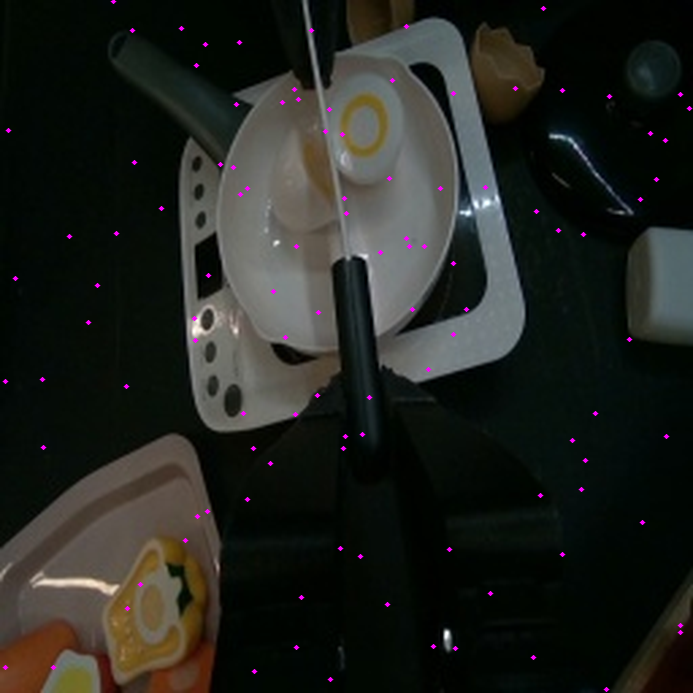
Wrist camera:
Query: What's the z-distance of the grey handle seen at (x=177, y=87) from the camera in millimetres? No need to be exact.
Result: Approx. 214 millimetres
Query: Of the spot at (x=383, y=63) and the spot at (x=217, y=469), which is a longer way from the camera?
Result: The spot at (x=217, y=469)
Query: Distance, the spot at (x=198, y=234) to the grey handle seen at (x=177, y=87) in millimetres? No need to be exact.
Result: Approx. 57 millimetres
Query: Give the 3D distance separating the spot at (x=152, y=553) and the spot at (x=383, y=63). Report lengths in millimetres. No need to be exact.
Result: Approx. 217 millimetres
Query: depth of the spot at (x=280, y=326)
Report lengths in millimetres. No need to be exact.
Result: Approx. 193 millimetres
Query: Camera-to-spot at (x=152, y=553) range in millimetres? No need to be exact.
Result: Approx. 219 millimetres
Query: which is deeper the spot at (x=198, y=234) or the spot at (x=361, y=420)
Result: The spot at (x=198, y=234)
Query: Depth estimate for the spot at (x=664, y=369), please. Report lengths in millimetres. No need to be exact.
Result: Approx. 210 millimetres
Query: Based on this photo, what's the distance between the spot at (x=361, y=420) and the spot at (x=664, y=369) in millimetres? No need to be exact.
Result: Approx. 180 millimetres
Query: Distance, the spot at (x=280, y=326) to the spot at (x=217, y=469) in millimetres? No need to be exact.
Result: Approx. 89 millimetres
